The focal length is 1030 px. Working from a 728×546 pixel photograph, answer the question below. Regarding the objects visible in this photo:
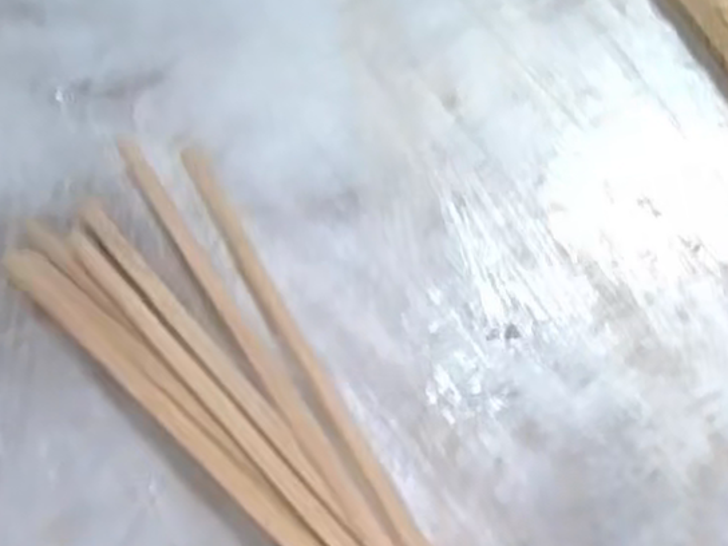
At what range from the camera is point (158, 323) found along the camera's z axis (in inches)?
28.77

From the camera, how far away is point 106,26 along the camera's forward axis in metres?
0.873

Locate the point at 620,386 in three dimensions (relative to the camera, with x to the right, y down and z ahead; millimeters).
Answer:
(167, 74, 657)

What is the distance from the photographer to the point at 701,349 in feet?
2.115

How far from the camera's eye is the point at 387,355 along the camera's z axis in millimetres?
710

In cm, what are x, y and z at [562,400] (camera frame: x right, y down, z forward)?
(13.0, 8.3, 66.7)

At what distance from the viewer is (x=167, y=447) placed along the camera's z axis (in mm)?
704

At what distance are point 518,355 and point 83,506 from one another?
0.967ft

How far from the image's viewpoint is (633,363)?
658 mm

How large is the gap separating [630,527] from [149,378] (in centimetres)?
31.6

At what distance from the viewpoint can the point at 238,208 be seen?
771 millimetres

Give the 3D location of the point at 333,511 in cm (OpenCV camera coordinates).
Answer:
(-1.1, 13.2, 61.1)

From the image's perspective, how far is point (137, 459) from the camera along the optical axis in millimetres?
742

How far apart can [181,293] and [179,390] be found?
7.5 centimetres

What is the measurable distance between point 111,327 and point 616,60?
38.4 cm

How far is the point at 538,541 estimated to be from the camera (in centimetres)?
64.9
